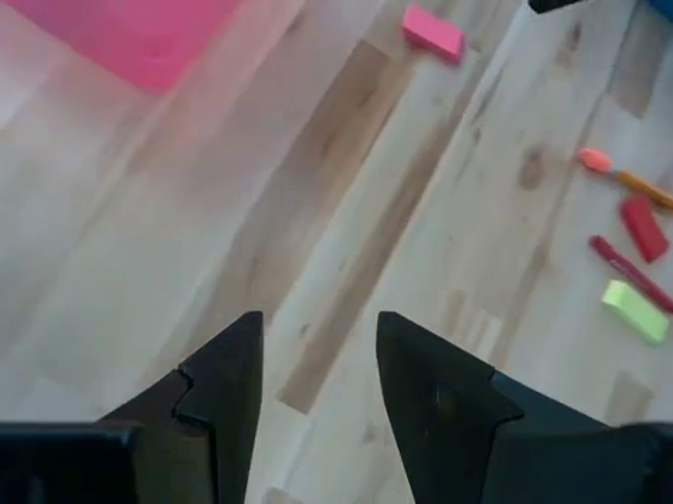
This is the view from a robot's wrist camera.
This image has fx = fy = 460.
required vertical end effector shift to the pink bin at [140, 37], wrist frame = 3.4 inches up.
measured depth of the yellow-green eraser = 12.4 inches.
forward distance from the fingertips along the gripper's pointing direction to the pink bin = 7.8 inches.
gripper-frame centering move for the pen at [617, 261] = 8.9 inches right / 2.3 inches down.
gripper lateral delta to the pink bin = 3.8 inches left.
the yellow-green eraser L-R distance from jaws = 9.0 inches right.
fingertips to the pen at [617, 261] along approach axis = 8.1 inches.
